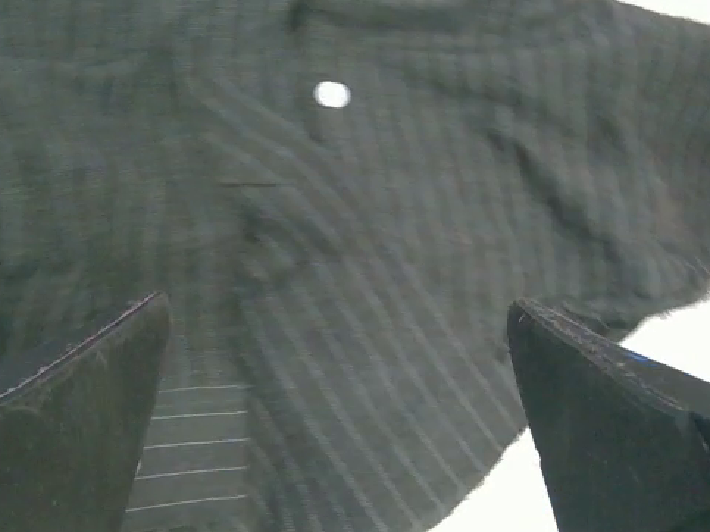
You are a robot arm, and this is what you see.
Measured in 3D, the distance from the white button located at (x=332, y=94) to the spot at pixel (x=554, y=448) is 182 mm.
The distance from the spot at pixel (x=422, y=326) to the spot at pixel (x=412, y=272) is 24 mm.
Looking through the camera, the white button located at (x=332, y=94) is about 252 mm away.
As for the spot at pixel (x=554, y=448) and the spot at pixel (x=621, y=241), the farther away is the spot at pixel (x=621, y=241).
